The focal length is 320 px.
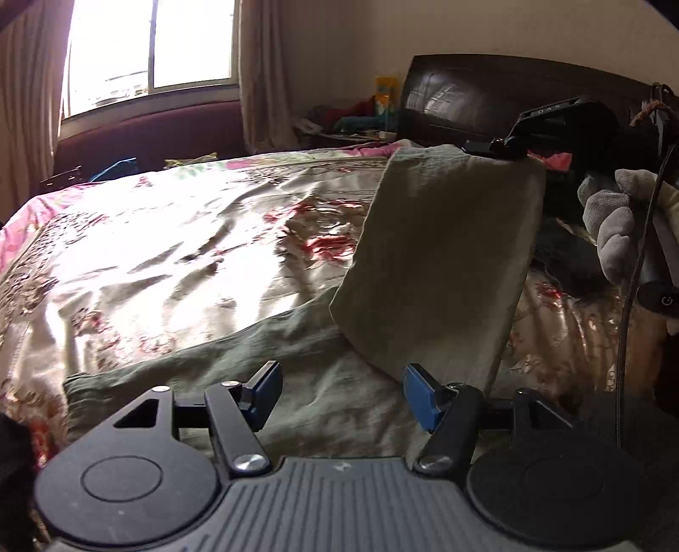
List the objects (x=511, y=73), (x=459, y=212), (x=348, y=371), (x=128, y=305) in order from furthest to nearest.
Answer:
(x=511, y=73) → (x=128, y=305) → (x=348, y=371) → (x=459, y=212)

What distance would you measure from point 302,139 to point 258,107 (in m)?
0.390

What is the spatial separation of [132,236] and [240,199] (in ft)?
0.835

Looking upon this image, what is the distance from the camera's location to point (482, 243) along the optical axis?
0.205 metres

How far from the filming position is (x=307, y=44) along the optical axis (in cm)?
177.5

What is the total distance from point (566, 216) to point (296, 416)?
0.783 m

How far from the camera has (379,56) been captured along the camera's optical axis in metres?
1.689

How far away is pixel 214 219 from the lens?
558mm

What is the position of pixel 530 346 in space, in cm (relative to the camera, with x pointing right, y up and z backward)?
(20.9, -5.6, -30.7)

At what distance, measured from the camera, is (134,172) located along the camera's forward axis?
4.730 ft

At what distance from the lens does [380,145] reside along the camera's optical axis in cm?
142.0

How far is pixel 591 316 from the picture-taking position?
36.4 centimetres

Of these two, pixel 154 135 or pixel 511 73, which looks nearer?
pixel 511 73

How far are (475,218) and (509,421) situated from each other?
161mm

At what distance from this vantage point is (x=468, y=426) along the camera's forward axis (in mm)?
74

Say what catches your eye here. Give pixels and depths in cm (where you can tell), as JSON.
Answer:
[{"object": "dark headboard", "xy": [488, 98], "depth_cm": 112.0}, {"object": "bright window", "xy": [149, 47]}, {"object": "floral bedspread", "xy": [191, 238], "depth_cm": 48.9}, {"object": "black garment", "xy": [13, 467]}]

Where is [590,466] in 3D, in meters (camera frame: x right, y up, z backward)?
(0.055, -0.038, -0.047)

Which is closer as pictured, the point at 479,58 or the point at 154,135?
the point at 479,58
